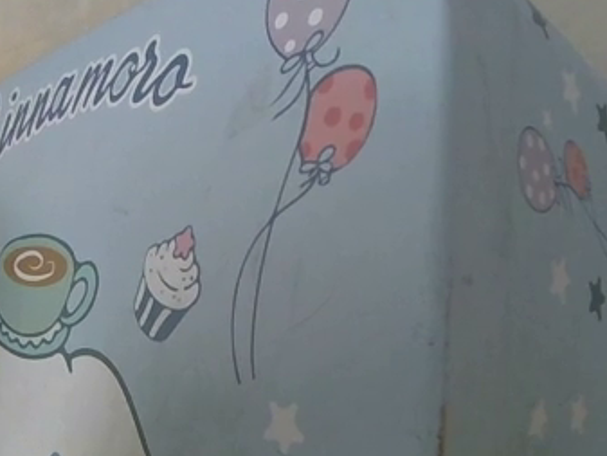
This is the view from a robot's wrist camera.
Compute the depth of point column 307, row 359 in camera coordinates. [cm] 8.2 cm from the camera.
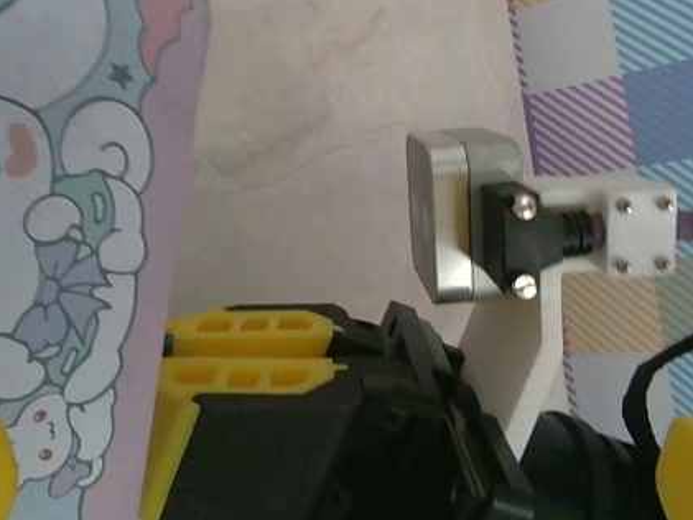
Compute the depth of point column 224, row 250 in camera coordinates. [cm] 25.6 cm from the camera.
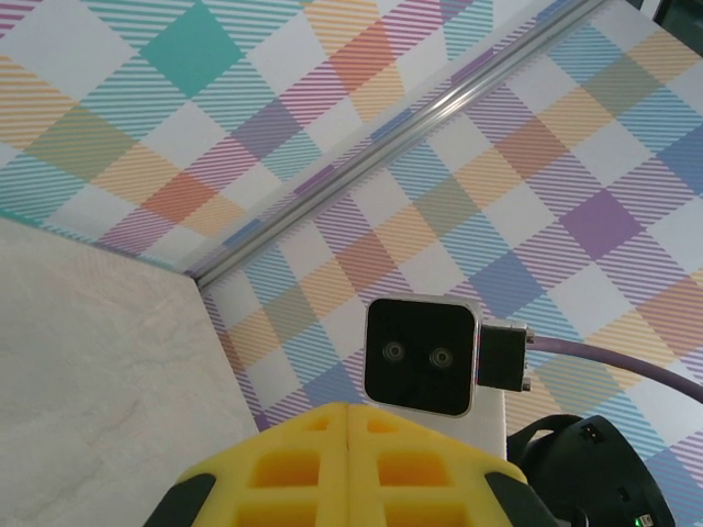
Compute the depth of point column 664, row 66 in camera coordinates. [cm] 70.7 cm from the camera.
